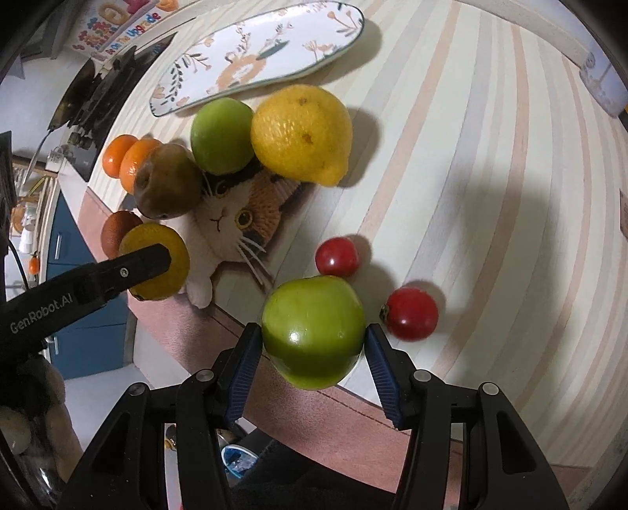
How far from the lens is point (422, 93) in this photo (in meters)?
0.14

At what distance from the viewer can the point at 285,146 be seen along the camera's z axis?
0.383 ft

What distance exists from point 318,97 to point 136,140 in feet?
0.90

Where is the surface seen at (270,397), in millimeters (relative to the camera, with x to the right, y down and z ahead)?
(-32, 102, 167)

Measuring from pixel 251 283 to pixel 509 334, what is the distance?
189 millimetres

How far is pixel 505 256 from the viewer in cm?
12.2

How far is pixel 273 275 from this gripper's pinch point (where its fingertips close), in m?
0.06

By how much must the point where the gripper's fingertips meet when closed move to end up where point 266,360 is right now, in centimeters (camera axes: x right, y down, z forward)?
(-3.5, 3.4, 4.0)

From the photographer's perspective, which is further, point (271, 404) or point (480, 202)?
point (271, 404)

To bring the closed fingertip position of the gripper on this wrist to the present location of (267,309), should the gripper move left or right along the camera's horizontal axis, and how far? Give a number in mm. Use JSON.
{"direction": "left", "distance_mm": 22}

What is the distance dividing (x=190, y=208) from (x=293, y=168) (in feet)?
0.35

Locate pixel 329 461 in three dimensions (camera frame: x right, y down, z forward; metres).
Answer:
(0.015, 0.159, 0.150)

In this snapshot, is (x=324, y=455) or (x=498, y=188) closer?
(x=498, y=188)

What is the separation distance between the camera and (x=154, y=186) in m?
0.15

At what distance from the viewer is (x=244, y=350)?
3.48 inches

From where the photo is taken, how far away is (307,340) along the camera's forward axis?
0.327ft

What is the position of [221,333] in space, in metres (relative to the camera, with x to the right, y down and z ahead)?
(-0.074, 0.055, 0.183)

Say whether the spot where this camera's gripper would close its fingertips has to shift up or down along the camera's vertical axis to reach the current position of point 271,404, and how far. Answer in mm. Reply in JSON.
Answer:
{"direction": "down", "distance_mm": 71}

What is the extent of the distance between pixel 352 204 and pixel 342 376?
10.7cm

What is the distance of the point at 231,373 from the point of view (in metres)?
0.07

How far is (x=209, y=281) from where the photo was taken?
0.19 m

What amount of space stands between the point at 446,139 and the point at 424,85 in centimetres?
5.8

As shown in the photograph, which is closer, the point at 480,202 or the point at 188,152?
the point at 480,202

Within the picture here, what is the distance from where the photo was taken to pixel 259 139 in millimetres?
121

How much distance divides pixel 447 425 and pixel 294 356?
0.07 m
